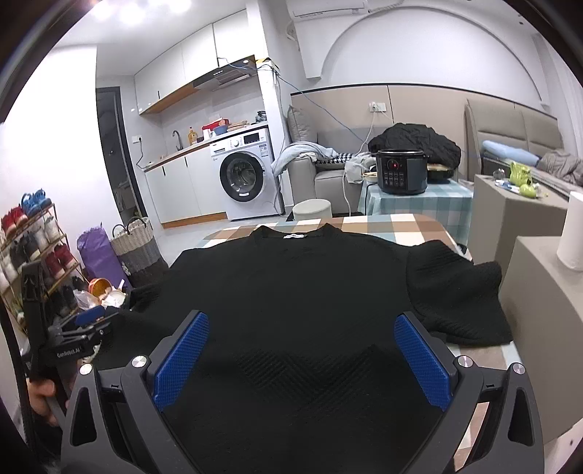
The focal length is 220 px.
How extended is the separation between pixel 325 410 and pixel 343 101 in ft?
9.026

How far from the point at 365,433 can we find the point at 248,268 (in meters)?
0.356

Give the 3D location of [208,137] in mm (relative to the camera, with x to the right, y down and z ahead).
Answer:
(-1054, -1315, 2194)

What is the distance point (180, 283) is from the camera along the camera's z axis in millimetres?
406

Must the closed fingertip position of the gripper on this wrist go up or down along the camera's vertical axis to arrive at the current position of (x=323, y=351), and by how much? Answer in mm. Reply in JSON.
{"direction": "down", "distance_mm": 80}

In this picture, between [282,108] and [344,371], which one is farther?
[282,108]

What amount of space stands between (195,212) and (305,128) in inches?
67.78

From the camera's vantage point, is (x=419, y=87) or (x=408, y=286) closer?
(x=408, y=286)

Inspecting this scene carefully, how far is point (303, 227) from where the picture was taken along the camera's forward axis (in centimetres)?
60.5

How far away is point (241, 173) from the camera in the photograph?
7.272 ft

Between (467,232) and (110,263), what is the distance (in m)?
2.319

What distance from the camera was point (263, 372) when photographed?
226 mm

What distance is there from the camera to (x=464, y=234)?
1009 millimetres

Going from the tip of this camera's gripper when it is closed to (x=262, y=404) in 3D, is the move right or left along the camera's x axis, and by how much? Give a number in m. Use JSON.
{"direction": "left", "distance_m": 0.040}

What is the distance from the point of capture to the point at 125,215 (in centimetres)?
261.9

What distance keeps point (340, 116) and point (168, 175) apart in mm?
2283

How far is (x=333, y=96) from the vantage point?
83.30 inches

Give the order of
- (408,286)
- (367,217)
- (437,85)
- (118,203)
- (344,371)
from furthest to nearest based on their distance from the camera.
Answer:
(118,203)
(437,85)
(367,217)
(408,286)
(344,371)

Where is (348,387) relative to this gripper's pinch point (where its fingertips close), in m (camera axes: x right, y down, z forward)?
(0.048, 0.101, 0.063)

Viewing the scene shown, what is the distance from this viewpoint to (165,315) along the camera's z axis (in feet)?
1.006

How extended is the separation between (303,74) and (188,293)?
9.180ft

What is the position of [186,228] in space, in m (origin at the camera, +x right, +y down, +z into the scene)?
(-1.503, -0.296, 2.688)

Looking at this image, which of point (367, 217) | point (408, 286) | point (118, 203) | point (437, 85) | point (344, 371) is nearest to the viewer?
point (344, 371)

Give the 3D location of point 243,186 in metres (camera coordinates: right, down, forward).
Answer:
(-0.607, -0.697, 2.274)

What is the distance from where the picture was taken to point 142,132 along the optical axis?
225.4 cm

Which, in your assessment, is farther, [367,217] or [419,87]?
[419,87]

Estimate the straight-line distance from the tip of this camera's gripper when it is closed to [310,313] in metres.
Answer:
0.183
